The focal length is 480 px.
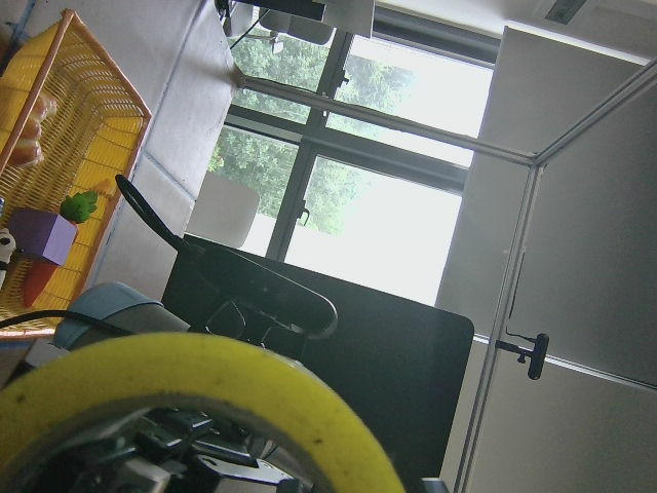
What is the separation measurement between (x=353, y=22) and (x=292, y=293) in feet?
4.123

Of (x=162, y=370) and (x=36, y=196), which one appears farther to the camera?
(x=36, y=196)

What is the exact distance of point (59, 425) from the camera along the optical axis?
0.400 ft

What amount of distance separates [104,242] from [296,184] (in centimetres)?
204.5

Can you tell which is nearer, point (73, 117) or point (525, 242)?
point (73, 117)

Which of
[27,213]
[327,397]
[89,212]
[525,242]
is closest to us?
[327,397]

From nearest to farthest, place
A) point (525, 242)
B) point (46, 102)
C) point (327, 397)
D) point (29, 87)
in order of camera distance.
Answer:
point (327, 397), point (29, 87), point (46, 102), point (525, 242)

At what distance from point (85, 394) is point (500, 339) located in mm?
1323

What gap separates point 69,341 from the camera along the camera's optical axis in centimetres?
44.1

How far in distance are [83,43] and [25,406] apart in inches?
24.65

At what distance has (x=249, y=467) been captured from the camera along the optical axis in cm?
20.1

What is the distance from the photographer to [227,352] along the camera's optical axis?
122mm

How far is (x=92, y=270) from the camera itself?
3.008 ft

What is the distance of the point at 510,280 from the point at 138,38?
43.24 inches

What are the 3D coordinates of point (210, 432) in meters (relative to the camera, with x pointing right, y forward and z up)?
(-0.053, 0.214, -0.082)

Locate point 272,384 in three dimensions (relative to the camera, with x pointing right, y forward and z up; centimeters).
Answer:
(-1.4, 11.8, -3.3)

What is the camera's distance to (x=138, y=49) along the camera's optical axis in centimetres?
85.2

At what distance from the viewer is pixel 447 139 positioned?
1386mm

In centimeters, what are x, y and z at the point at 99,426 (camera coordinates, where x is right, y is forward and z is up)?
(-6.4, 13.4, -5.0)

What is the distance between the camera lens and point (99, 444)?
0.496ft

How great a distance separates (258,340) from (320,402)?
207 mm

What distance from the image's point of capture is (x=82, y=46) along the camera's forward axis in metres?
0.622

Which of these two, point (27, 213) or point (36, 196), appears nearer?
point (27, 213)
